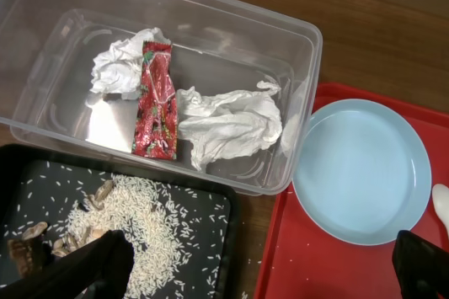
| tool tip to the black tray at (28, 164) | 14.1 in |
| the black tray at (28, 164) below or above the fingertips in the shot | above |
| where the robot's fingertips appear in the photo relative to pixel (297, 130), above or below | below |
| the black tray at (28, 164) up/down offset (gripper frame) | down: 3.4 in |
